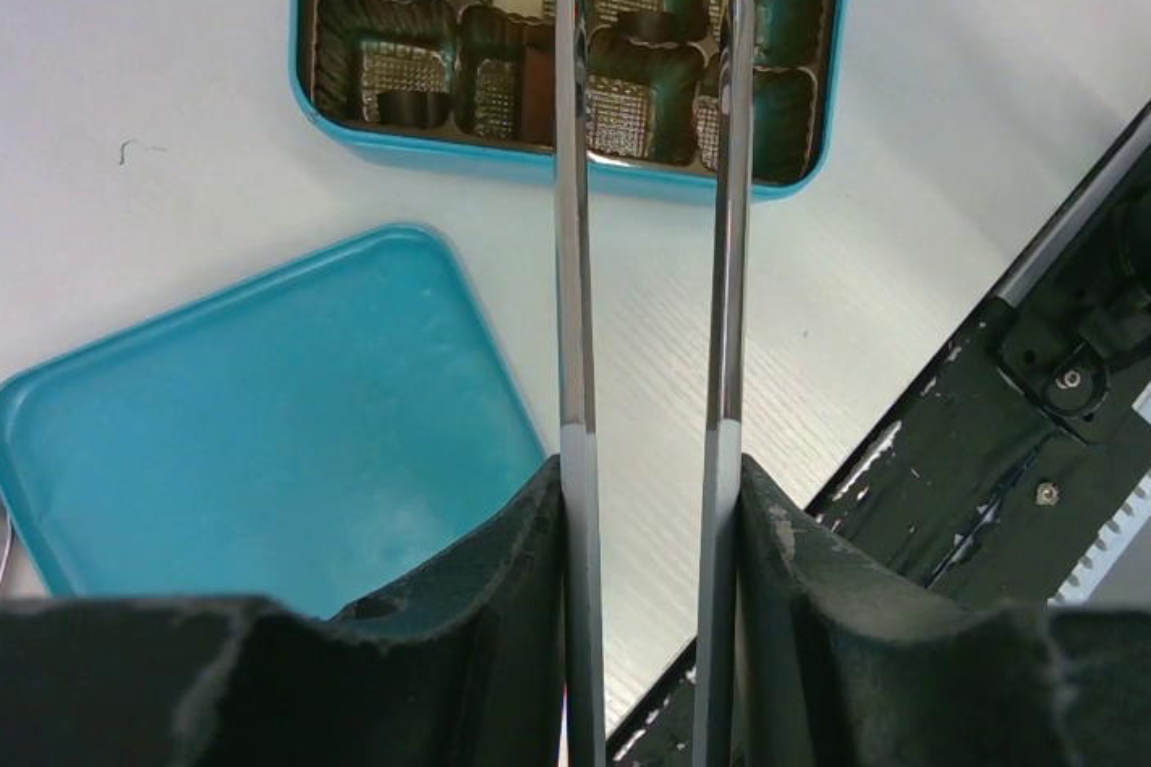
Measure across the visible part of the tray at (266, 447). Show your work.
Actual span: about 18.9 cm
Edges: (31, 552), (500, 361)
Span in the image = sqrt((500 - 31)^2 + (552 - 361)^2) = 506 px
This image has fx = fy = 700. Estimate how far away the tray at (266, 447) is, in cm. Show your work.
Distance from the camera = focal length * actual span / span in the image = 700 * 18.9 / 506 = 26.1 cm
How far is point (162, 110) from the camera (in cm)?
27.8
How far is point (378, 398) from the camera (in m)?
0.285
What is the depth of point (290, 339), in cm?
28.1
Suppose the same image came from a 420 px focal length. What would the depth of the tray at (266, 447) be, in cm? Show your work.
Distance from the camera = focal length * actual span / span in the image = 420 * 18.9 / 506 = 15.7 cm
